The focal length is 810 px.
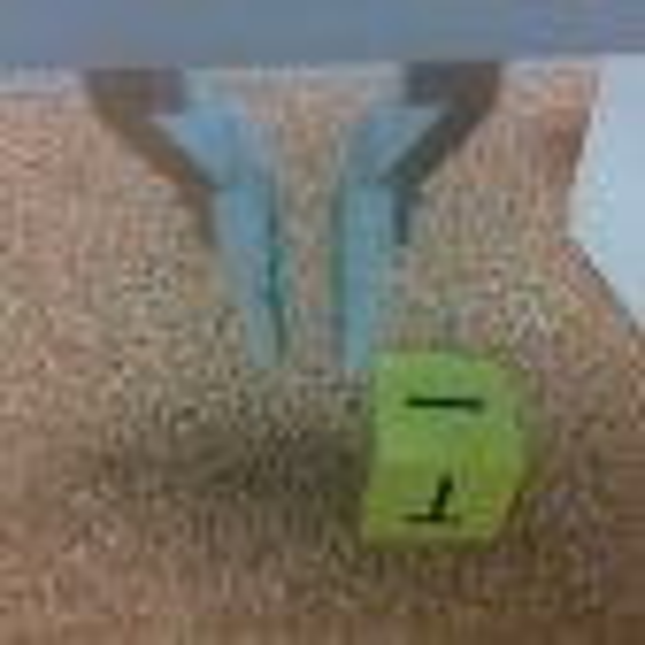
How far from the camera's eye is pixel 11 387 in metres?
0.233

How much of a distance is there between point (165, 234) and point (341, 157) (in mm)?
85

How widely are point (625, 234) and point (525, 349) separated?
53 mm

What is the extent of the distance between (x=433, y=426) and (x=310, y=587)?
0.050m

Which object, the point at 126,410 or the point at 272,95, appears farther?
the point at 272,95

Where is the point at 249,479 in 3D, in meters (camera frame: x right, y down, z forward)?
(-0.022, 0.042, 0.219)

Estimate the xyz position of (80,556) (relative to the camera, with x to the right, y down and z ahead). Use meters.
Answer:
(-0.061, 0.057, 0.199)

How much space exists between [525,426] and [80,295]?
0.478 ft

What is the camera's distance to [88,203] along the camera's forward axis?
11.62 inches

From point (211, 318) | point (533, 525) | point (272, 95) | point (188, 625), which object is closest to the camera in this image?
point (188, 625)

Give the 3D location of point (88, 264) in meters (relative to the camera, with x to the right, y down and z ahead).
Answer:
(-0.081, -0.020, 0.272)

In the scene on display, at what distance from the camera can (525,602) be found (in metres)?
0.201

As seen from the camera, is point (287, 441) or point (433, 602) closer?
point (433, 602)

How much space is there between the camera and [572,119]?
0.370 m

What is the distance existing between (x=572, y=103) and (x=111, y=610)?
0.995 feet

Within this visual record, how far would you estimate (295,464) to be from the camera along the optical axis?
0.733 feet

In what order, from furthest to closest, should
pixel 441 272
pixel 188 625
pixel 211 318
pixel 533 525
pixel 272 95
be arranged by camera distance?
pixel 272 95 > pixel 441 272 > pixel 211 318 > pixel 533 525 > pixel 188 625

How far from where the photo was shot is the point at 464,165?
33.6 centimetres

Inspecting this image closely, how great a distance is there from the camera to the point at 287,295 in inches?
10.69

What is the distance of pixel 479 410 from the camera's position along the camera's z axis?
7.75 inches

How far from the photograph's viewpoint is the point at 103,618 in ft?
0.620

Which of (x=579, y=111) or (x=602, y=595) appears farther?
(x=579, y=111)
